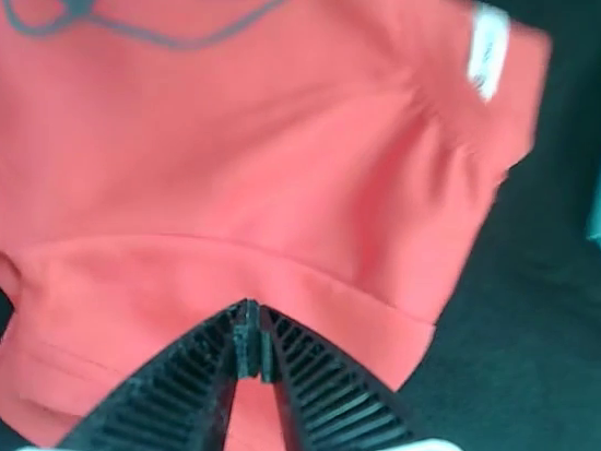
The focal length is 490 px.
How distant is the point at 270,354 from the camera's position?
0.371 ft

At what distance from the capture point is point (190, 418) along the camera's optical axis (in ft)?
0.29

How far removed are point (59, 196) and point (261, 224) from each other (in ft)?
0.24

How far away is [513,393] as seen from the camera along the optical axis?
0.20 m

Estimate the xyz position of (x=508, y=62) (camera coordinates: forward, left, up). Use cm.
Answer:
(19.3, -7.8, 6.1)

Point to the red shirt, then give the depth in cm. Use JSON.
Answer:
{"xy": [205, 141], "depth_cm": 18.1}

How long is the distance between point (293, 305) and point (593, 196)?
0.13 metres

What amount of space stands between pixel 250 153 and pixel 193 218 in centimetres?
3.2

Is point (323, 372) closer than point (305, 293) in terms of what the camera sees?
Yes

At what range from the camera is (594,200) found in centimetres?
20.7

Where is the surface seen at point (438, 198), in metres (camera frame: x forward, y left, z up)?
(0.188, -0.051, 0.010)

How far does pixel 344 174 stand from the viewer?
0.19 meters

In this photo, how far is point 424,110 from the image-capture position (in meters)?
0.19

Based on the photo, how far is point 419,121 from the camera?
192mm

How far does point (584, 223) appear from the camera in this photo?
207 mm

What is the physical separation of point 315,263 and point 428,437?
0.345 feet

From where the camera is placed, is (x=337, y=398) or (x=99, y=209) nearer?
(x=337, y=398)
